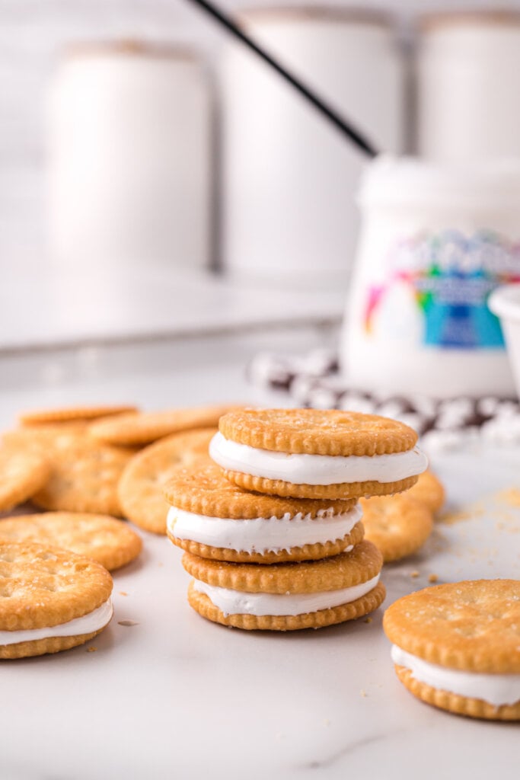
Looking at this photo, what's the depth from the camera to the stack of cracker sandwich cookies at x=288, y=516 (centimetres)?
It's 36.7 centimetres away.
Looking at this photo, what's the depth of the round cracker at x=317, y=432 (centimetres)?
It's 37.1 centimetres away.
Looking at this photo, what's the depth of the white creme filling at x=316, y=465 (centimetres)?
It's 36.2 centimetres away.
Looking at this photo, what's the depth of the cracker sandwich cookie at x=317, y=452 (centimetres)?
It's 36.2 centimetres away.
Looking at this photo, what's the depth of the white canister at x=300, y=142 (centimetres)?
It's 97.1 centimetres away.
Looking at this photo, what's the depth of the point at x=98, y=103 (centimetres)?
It's 95.4 centimetres away.
